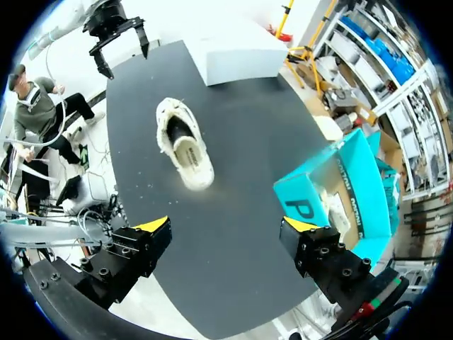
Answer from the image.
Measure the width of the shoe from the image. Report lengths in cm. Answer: 9.0 centimetres
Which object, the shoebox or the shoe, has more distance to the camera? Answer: The shoebox
